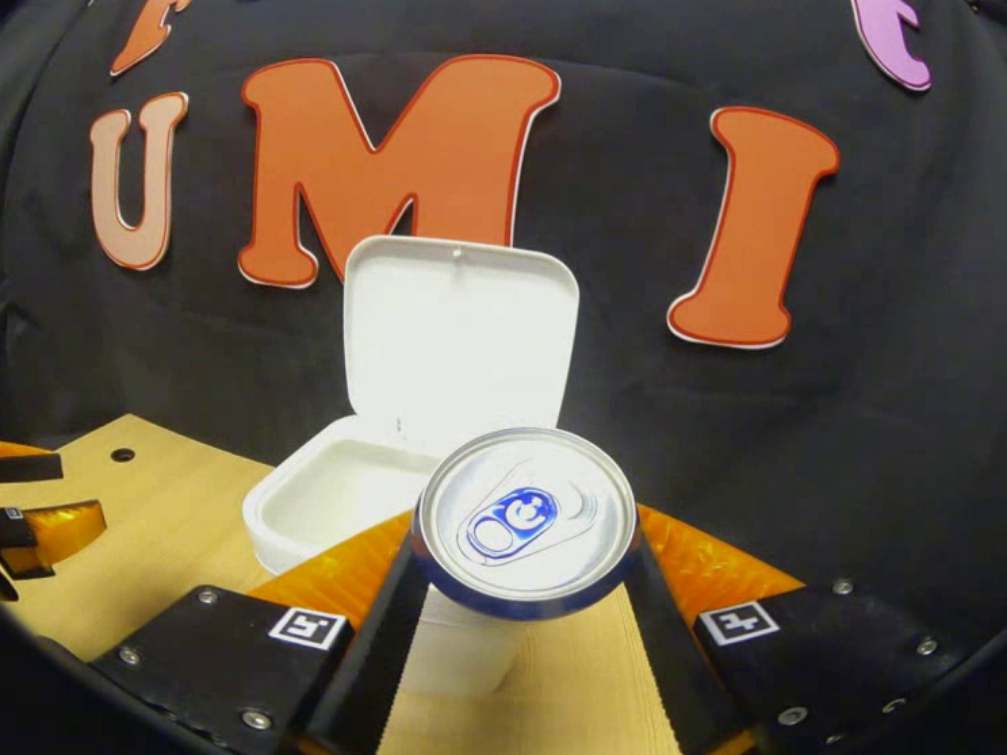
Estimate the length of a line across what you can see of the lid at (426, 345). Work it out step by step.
True size ≈ 18.5 cm
Edges: (346, 337), (569, 362)
Apparent size = √((569 − 346)² + (362 − 337)²) = 224 px
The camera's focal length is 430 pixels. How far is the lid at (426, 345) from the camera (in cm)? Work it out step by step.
Distance from the camera = focal length × true size ÷ apparent size = 430 × 18.5 ÷ 224 = 35.5 cm
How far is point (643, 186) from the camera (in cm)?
38.3
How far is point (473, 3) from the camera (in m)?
0.31
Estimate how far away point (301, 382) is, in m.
0.50
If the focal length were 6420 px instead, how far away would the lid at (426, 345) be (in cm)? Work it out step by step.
Distance from the camera = focal length × true size ÷ apparent size = 6420 × 18.5 ÷ 224 = 530.2 cm
